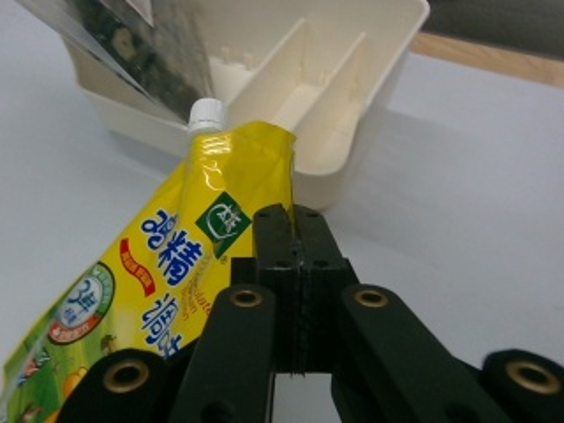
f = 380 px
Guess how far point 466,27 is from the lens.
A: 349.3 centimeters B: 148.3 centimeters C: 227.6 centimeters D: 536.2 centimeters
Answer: B
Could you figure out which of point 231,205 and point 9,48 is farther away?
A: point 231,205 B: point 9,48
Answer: B
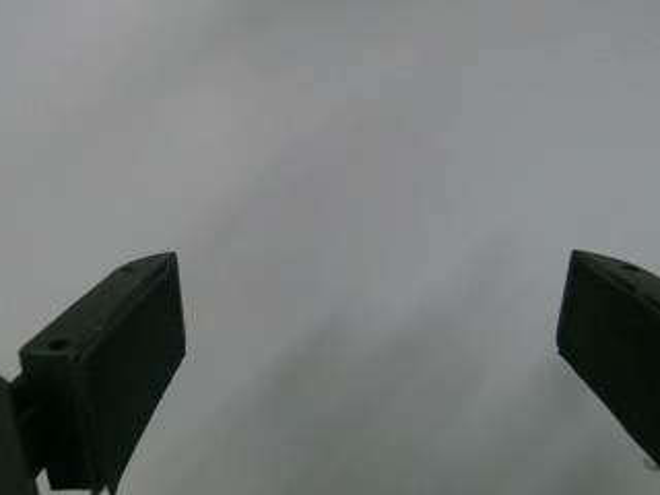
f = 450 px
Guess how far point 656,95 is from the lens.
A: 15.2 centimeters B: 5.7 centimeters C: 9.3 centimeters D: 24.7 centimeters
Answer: A
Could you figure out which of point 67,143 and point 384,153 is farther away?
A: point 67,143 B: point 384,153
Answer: A
